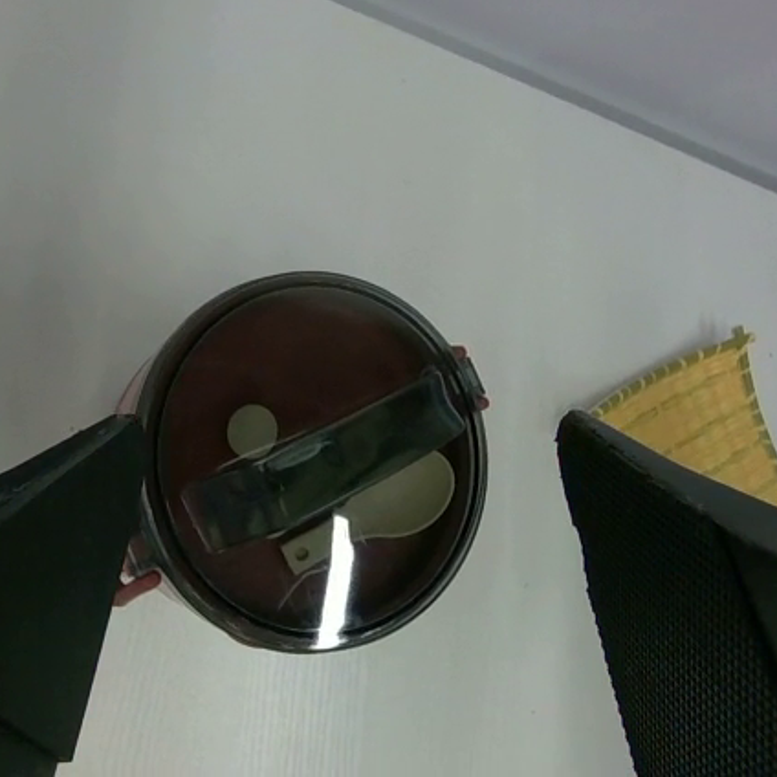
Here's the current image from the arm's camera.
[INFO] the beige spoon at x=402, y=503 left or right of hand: Right
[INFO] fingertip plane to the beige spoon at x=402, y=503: 5 cm
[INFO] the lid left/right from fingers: 1 cm left
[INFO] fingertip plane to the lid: 4 cm
